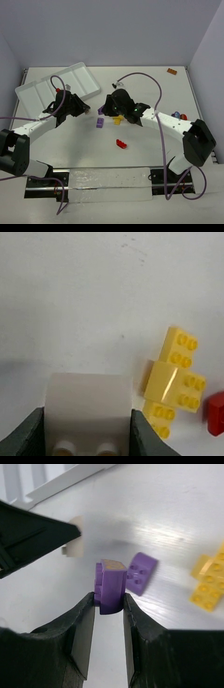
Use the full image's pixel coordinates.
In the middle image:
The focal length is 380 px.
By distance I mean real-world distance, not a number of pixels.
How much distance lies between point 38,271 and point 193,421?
0.22 m

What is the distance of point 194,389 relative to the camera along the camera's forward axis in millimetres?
312

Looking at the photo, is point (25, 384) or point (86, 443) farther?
point (25, 384)

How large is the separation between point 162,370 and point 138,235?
0.10m

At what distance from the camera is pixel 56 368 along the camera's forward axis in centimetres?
24.9

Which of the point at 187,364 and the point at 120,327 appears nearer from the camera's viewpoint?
the point at 120,327

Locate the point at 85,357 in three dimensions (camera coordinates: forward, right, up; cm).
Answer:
(26.4, -1.8, -1.0)

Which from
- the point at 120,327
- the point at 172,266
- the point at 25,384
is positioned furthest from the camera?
the point at 172,266

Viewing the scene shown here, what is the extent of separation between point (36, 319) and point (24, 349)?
2.0cm

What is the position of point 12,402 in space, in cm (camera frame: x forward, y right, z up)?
(23.0, -6.1, -3.6)

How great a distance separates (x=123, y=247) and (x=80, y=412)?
171 millimetres

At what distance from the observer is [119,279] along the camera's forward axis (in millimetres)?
275

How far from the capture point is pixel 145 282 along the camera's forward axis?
29.2 centimetres

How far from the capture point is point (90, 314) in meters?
0.26

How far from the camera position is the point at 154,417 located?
30.4 centimetres

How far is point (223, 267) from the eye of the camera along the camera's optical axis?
0.36 metres

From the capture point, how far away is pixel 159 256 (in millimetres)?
298
